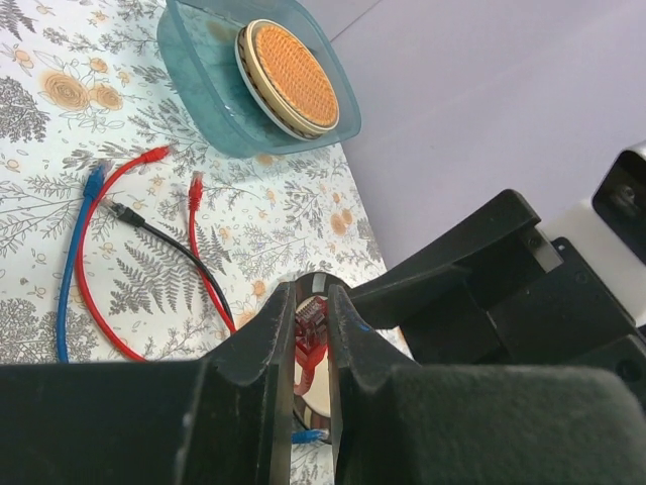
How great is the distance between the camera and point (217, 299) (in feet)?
1.442

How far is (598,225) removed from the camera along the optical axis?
0.597 ft

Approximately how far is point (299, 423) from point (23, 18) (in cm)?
50.1

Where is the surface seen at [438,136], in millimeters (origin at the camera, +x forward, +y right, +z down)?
(726, 227, -201)

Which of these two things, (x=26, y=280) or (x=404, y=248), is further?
(x=404, y=248)

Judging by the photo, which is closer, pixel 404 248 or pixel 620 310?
pixel 620 310

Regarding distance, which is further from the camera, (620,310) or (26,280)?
(26,280)

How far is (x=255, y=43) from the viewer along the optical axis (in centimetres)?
56.8

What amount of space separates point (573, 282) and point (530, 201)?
1.794 feet

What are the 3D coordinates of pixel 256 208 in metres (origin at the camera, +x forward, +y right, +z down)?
(0.541, -0.079, -0.051)

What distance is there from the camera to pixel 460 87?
2.275 feet

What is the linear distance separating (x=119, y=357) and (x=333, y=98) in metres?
0.541

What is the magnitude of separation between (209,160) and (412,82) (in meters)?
0.445

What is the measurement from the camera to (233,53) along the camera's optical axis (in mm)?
607

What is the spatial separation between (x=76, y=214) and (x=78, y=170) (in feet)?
0.149

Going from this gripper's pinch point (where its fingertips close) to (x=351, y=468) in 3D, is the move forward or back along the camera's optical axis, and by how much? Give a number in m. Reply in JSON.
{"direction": "back", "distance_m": 0.079}

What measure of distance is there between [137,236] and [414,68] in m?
0.594

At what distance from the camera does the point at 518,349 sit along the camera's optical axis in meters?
0.183

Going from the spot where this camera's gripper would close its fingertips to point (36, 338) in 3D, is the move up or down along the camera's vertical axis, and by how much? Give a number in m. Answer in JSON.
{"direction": "down", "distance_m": 0.054}

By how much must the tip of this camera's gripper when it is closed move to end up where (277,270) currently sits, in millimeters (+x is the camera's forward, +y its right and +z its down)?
(383, -50, 14)

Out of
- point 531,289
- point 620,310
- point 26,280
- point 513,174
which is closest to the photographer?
point 620,310

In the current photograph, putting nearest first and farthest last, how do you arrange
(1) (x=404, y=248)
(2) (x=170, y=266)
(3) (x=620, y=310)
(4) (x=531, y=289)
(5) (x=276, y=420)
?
1. (5) (x=276, y=420)
2. (3) (x=620, y=310)
3. (4) (x=531, y=289)
4. (2) (x=170, y=266)
5. (1) (x=404, y=248)

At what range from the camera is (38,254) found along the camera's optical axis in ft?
1.054

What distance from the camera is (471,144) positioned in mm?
695

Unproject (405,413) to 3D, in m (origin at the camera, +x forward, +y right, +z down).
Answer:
(0.037, 0.008, 0.016)

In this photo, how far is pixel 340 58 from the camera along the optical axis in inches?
32.45

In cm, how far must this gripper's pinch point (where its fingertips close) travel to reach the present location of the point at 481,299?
10.0
